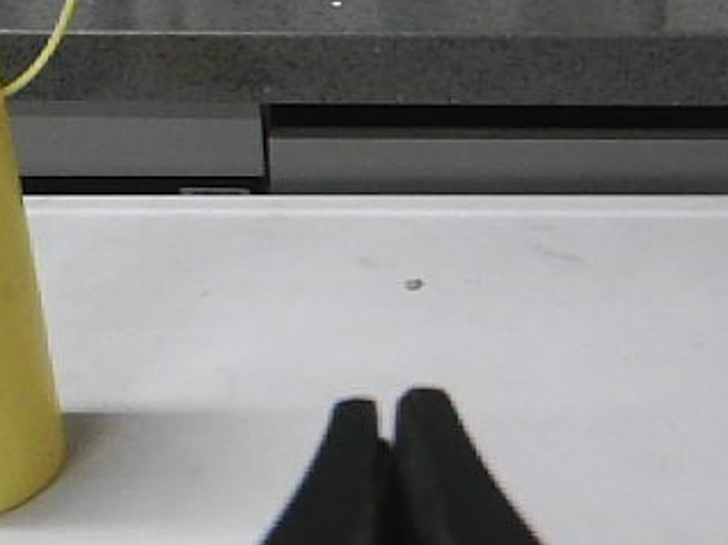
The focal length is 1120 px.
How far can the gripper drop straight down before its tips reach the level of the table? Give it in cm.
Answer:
20.6 cm
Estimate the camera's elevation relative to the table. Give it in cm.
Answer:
28.7 cm
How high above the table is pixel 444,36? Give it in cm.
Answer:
9.4 cm
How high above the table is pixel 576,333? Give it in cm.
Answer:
0.0 cm
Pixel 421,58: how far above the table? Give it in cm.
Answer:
8.2 cm
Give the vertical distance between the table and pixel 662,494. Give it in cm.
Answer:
0.0 cm
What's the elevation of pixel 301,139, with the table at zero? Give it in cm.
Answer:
2.8 cm
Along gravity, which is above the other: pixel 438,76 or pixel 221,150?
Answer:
pixel 438,76
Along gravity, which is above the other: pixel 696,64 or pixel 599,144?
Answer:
pixel 696,64
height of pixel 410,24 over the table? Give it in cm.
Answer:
9.5 cm
